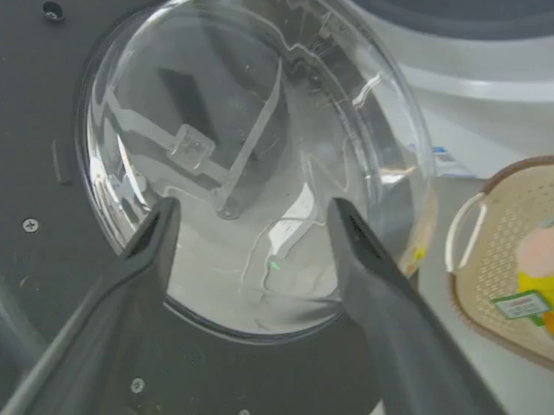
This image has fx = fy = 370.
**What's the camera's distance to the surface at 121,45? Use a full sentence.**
In this image, the depth of the surface at 121,45 is roughly 24.9 cm.

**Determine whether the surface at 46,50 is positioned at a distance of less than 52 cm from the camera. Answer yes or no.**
Yes.

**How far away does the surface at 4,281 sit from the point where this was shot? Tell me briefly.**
The surface at 4,281 is at a depth of 18.3 cm.

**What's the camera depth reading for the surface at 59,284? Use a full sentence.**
Judging by eye, the surface at 59,284 is 19.8 cm from the camera.

